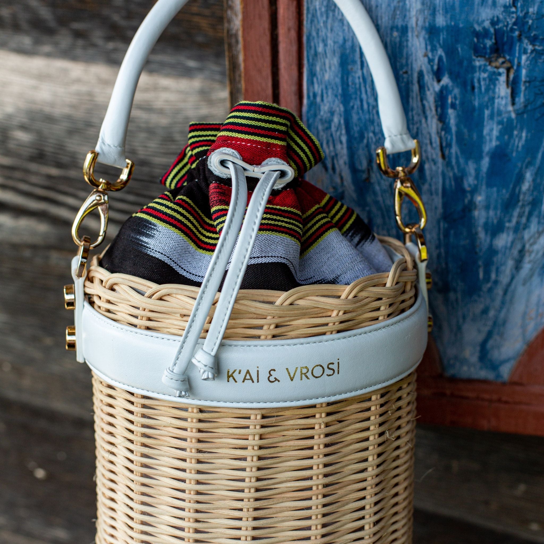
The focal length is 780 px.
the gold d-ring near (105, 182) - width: 27 millimetres.
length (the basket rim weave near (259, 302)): 157 millimetres.
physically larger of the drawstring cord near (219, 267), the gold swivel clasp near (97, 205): The drawstring cord.
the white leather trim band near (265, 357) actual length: 162 millimetres.
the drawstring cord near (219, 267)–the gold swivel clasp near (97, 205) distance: 104 millimetres.
